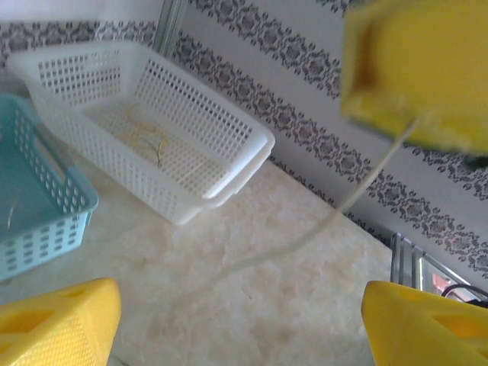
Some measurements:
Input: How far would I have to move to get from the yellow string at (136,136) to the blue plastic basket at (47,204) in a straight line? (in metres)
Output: 0.204
